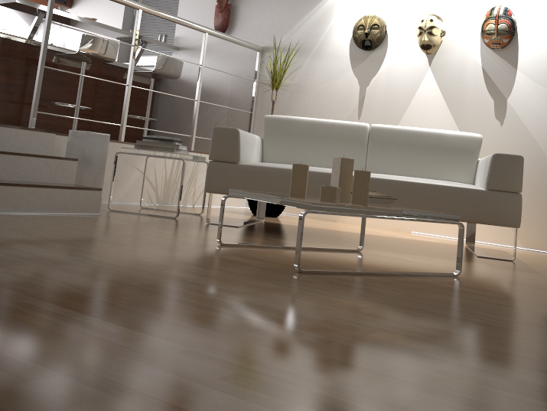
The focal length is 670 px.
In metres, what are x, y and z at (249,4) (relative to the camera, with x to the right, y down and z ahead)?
(-0.23, -1.92, 6.23)

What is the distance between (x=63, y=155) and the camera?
4.54 metres

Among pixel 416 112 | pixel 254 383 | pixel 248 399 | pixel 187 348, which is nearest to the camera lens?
pixel 248 399

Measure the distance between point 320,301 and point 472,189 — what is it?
201 centimetres

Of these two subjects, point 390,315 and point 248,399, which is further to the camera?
point 390,315

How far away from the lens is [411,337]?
1616mm

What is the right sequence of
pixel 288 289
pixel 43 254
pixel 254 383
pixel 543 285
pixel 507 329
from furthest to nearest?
1. pixel 543 285
2. pixel 43 254
3. pixel 288 289
4. pixel 507 329
5. pixel 254 383

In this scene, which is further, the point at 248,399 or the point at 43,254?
the point at 43,254

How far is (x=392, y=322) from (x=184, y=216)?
282 centimetres

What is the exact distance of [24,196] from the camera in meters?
3.49

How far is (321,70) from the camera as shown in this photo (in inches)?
226

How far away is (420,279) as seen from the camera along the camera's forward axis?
2.62 metres

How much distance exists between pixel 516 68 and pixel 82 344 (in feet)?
14.0

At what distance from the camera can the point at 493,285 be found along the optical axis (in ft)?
8.82

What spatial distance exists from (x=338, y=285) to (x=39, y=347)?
47.9 inches

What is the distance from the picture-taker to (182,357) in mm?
1260

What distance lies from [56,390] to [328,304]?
100cm

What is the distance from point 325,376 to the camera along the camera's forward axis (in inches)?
48.5

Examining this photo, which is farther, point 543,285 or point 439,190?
point 439,190

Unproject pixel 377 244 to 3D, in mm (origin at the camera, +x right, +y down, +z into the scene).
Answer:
(596, 216, 3922)

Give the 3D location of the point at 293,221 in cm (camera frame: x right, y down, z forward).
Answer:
(15, 11, 509)

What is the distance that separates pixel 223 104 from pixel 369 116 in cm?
159

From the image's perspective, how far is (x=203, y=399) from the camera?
106cm
